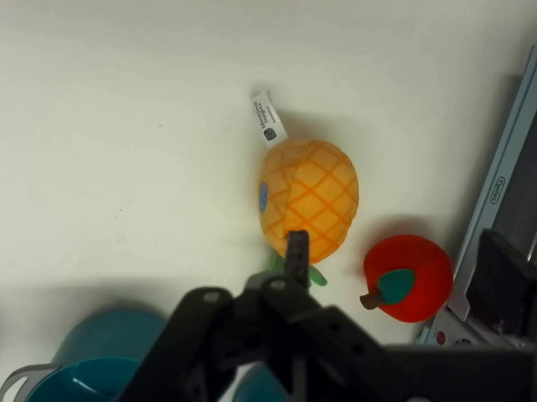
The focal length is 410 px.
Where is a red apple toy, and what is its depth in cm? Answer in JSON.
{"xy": [405, 276], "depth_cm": 32.8}
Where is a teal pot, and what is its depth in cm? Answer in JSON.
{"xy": [109, 337], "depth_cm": 31.8}
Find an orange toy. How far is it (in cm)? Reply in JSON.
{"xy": [313, 189], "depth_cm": 26.0}
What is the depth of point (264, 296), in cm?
11.7
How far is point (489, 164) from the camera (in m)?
0.408
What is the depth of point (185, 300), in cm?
11.3
